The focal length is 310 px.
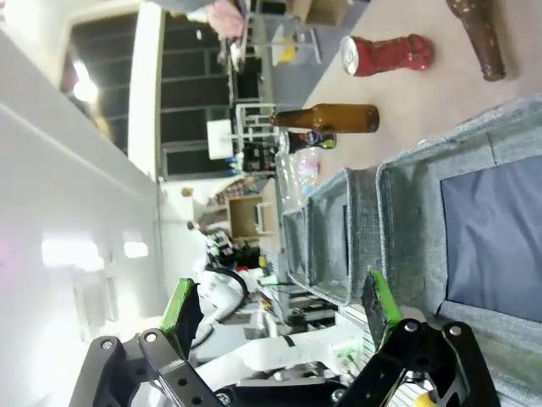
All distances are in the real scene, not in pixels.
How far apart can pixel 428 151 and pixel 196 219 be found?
5.17 meters

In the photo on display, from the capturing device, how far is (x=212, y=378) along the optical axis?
2.906 feet

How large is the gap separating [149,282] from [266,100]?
389.9 cm

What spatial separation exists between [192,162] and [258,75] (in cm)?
218.4

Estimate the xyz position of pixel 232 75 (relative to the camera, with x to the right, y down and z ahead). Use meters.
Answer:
(-0.778, -2.663, 5.697)

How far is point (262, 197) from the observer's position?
2577 millimetres

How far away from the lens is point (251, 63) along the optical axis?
18.703 ft

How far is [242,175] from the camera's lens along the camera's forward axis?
5437 mm

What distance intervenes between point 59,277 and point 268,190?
80.94 inches

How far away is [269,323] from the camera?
225.2cm

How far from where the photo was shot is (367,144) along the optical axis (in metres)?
0.57

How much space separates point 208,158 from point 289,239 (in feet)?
16.49

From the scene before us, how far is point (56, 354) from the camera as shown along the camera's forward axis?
198.0 centimetres

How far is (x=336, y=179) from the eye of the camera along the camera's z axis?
1.754 ft

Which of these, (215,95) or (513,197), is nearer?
(513,197)

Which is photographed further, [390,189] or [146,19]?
[146,19]

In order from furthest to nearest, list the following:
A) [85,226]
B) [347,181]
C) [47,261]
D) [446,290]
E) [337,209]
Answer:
1. [85,226]
2. [47,261]
3. [337,209]
4. [347,181]
5. [446,290]

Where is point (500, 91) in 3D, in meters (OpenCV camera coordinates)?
(0.238, -0.123, 0.240)

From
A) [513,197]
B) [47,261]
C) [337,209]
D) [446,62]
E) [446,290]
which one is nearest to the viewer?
[513,197]

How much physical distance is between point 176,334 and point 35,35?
4.52 m

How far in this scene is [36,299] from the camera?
193.0cm

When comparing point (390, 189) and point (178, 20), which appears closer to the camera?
point (390, 189)

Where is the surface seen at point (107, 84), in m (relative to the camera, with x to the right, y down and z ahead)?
(-2.939, -2.258, 4.677)
